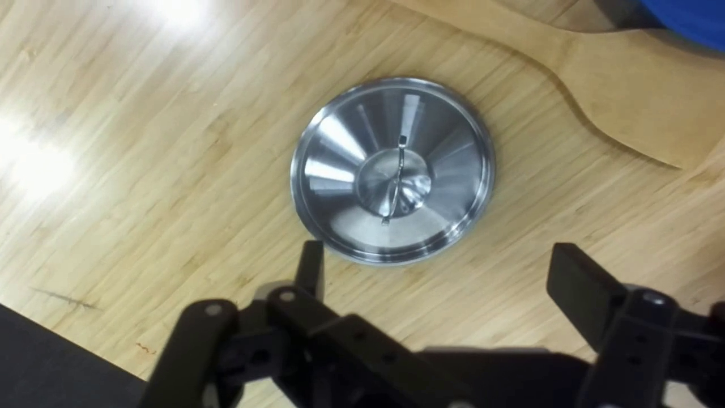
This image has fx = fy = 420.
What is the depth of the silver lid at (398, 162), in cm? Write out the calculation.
True size ≈ 11.8 cm
Opposite edges: (341, 253), (447, 87)
Size in pixels = √((447 - 341)² + (253 - 87)²) = 197 px
Distance = focal length × true size / size in pixels = 420 × 11.8 / 197 = 25.2 cm
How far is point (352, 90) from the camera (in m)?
0.216
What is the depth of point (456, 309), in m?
0.306
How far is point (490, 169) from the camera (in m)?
0.243
